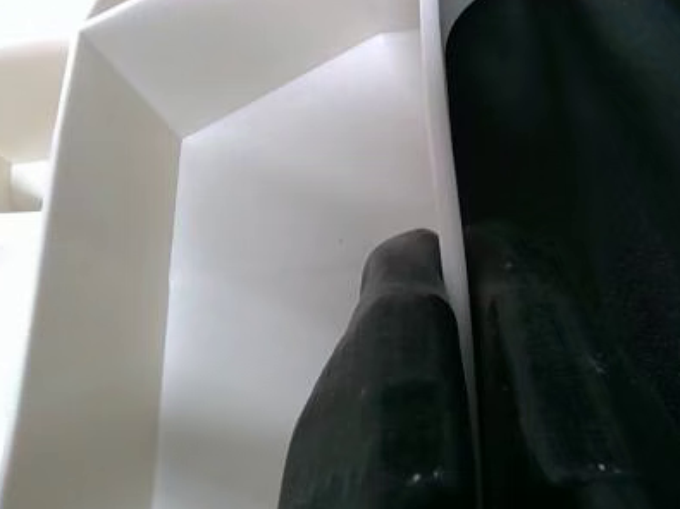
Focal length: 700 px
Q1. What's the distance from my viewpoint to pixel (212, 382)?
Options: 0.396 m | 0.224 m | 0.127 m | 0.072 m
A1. 0.127 m

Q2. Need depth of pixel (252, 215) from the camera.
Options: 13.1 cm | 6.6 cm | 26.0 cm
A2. 13.1 cm

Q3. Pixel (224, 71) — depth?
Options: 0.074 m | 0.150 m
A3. 0.150 m

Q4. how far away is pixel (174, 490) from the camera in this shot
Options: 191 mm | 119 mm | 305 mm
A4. 119 mm

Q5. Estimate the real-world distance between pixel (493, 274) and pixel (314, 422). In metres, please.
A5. 0.023 m

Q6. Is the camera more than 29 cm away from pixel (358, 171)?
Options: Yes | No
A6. No

